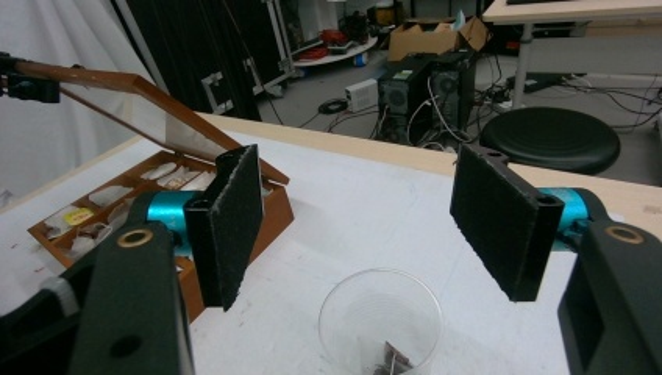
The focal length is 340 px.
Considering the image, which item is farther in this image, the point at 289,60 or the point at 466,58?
the point at 289,60

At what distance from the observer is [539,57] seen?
4.860 feet

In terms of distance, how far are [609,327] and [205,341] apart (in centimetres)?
31.9

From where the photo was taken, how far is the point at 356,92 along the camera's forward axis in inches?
84.49

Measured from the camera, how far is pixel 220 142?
321 mm

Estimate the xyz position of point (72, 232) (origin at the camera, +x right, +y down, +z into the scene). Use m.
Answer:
(-0.299, 0.052, 0.390)

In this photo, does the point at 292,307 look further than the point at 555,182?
No

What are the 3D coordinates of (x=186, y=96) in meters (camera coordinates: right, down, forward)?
(-0.867, -0.545, 2.032)

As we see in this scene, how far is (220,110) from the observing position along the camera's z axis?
7.288ft

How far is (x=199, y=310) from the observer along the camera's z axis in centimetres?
32.6

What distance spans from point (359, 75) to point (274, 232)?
101.67 inches

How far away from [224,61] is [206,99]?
694 mm

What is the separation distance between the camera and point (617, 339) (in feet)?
0.171

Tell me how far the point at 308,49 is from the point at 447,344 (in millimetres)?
2986

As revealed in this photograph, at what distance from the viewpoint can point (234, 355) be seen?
289 millimetres

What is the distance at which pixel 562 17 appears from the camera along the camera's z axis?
105.2 cm

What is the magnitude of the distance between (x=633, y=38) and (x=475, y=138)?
0.688 m

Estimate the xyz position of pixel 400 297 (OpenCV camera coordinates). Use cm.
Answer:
(4.3, 6.9, 21.1)

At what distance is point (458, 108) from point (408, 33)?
102.5cm

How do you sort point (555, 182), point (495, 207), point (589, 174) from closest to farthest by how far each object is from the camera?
1. point (495, 207)
2. point (555, 182)
3. point (589, 174)

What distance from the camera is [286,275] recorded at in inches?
13.77

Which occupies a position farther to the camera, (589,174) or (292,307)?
(589,174)

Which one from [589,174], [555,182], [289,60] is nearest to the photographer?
[555,182]
